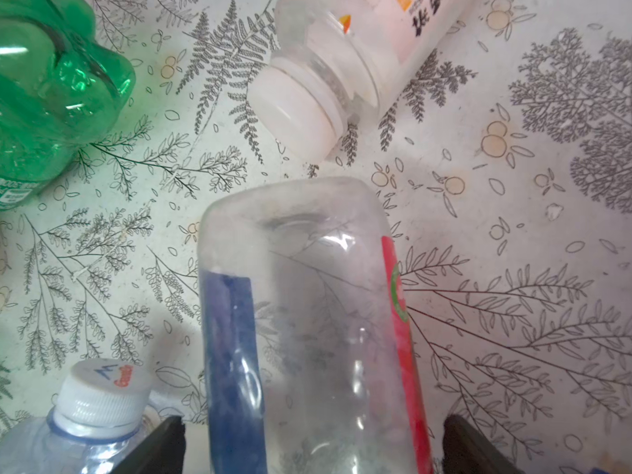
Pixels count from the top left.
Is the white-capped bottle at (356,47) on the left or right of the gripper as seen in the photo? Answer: right
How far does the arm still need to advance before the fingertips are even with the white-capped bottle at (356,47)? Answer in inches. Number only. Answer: 2.5
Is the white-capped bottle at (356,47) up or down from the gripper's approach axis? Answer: up
